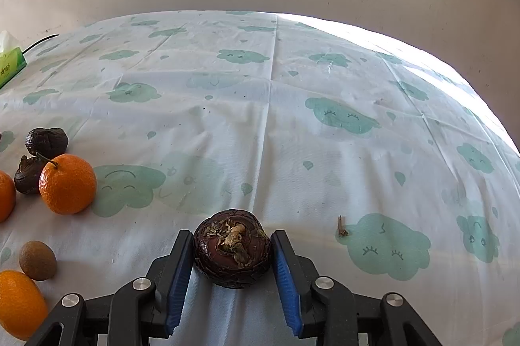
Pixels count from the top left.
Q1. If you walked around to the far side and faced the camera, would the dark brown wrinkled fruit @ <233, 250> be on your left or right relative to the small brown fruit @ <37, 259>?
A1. Left.

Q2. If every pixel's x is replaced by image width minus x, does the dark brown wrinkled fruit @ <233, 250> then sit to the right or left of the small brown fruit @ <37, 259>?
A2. Left.

